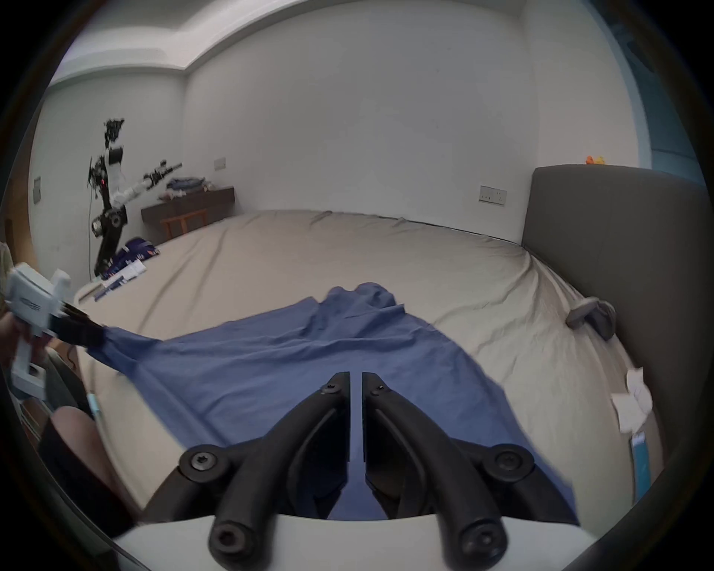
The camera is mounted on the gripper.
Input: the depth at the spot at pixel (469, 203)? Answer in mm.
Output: roughly 1085 millimetres
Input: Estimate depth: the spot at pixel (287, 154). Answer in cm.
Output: roughly 125.8 centimetres
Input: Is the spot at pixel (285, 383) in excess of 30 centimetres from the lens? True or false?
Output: false
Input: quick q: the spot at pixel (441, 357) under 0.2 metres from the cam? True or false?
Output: false
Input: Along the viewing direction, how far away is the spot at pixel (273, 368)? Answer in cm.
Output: roughly 27.0 centimetres
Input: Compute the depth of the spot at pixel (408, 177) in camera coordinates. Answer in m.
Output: roughly 1.130 metres
